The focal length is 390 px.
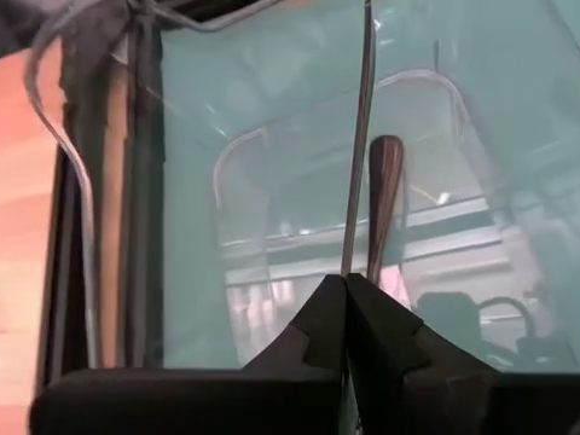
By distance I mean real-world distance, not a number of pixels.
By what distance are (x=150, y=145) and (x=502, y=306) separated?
0.22 m

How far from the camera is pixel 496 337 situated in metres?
0.17

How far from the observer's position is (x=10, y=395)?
0.23 m

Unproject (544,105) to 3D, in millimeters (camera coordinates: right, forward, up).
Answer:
(123, 183, 54)

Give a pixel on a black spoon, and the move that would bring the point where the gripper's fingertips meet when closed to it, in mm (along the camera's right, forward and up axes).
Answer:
[360,133], offset (24, 103, 66)

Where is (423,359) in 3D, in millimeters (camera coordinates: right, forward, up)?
(21, 60, -22)

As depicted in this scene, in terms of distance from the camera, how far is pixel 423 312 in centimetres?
17.9

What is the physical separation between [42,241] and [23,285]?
31 mm

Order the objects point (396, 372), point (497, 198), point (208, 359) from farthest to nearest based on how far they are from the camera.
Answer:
point (208, 359)
point (497, 198)
point (396, 372)

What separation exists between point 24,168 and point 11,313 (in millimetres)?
103

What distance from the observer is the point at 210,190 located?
23.6cm

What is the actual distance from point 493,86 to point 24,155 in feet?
1.02

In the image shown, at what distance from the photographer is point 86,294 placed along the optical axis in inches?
9.18

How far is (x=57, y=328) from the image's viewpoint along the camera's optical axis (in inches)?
9.13

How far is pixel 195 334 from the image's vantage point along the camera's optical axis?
21.6 centimetres

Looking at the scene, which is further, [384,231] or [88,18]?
[88,18]

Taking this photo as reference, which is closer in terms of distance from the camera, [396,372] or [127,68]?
[396,372]

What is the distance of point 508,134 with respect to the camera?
18.6 centimetres
